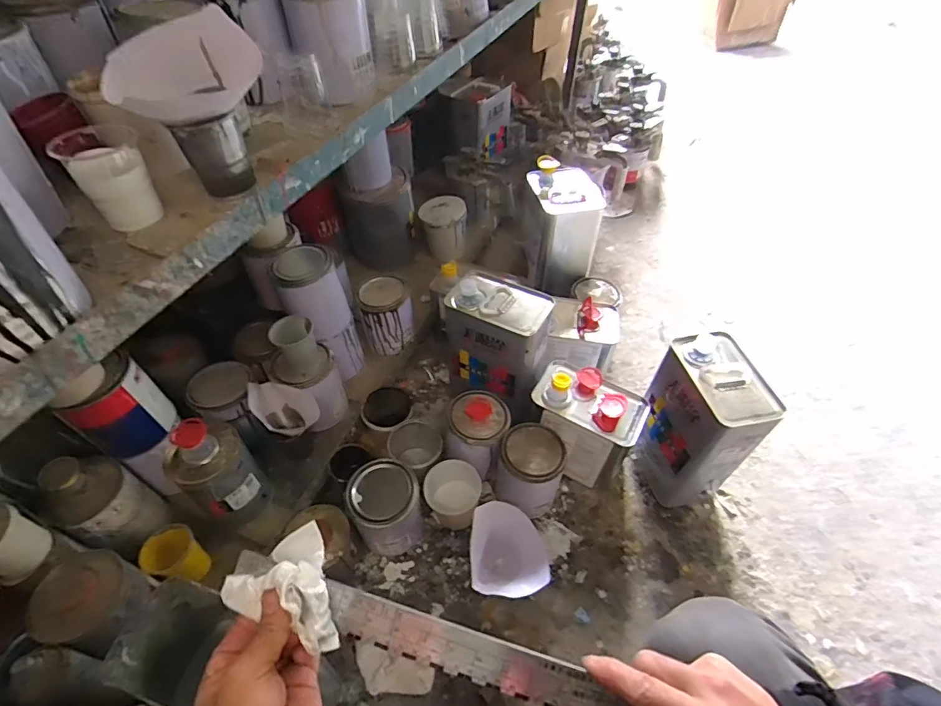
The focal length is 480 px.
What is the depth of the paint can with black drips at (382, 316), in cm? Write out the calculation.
Opposite edges: (386, 275), (386, 356)
True span ≈ 16.3 cm
Span in pixels = 356 - 275 = 81 px
Depth = focal length × true span / span in pixels = 480 × 16.3 / 81 = 96.6 cm
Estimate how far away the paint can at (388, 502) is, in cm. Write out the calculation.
Opposite edges: (383, 458), (384, 556)
True span ≈ 15.7 cm
Span in pixels = √((384 - 383)² + (556 - 458)²) = 98 px
Depth = focal length × true span / span in pixels = 480 × 15.7 / 98 = 76.9 cm
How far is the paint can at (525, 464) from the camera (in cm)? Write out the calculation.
Opposite edges: (531, 422), (531, 518)
True span ≈ 16.2 cm
Span in pixels = 518 - 422 = 96 px
Depth = focal length × true span / span in pixels = 480 × 16.2 / 96 = 81.0 cm
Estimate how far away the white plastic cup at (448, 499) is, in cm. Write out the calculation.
Opposite edges: (453, 459), (453, 530)
True span ≈ 12.0 cm
Span in pixels = 530 - 459 = 71 px
Depth = focal length × true span / span in pixels = 480 × 12.0 / 71 = 81.1 cm
